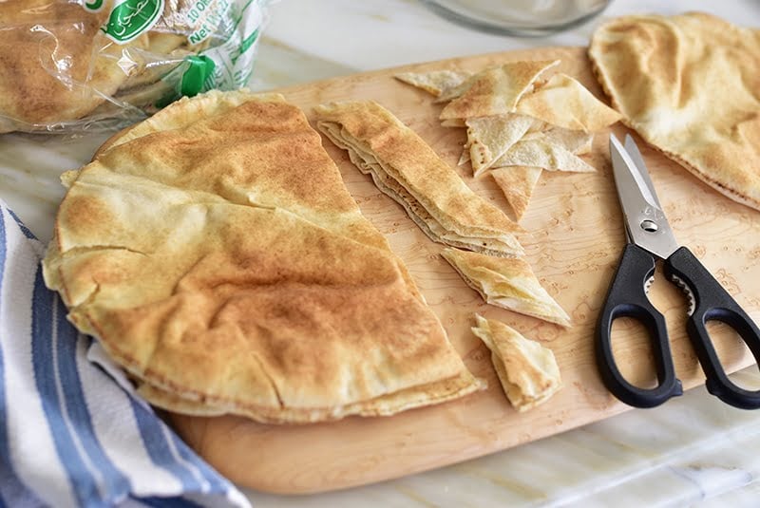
From where this photo was taken, how far away is the black scissors handle at (649,317)?
[A] 14.8 cm
[B] 142.8 cm
[C] 67.0 cm
[D] 31.4 cm
C
From where this photo was taken, how far away is the stainless steel scissor blade at (640,200)?
[A] 74.1 cm
[B] 50.8 cm
[C] 34.8 cm
A
From where this photo was taken, how far away is the torn pita piece at (245,273)?
[A] 33.3 cm
[B] 63.6 cm
B
